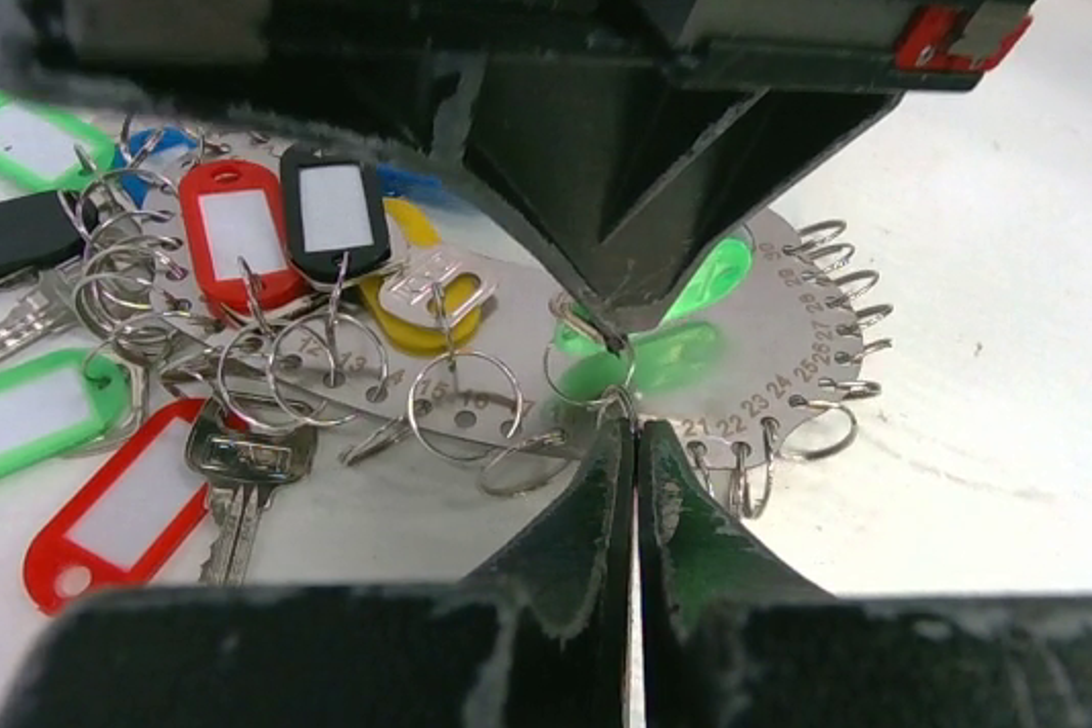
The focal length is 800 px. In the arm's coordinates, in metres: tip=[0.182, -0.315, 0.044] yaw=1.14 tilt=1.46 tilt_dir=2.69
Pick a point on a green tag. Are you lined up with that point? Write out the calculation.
Green tag: at (46, 405)
Spot straight below the gripper: (637, 436)
Gap right in the picture ~ -0.119 m
Gap up in the picture ~ 0.012 m
Picture right, in the arm's axes = (cos(yaw), sin(yaw)) = (cos(1.14), sin(1.14)) = (0.418, 0.909)
Picture up, in the arm's axes = (-sin(yaw), cos(yaw)) = (-0.909, 0.418)
Move = gap right * picture right + gap up * picture up = -0.119 * (0.418, 0.909) + 0.012 * (-0.909, 0.418) = (-0.061, -0.103) m
Target = tip + move = (0.182, -0.315) + (-0.061, -0.103) = (0.121, -0.418) m
Distance to move = sqrt((-0.061)**2 + (-0.103)**2) = 0.120 m
Lined up (within 0.02 m)? 0.120 >= 0.02, so no
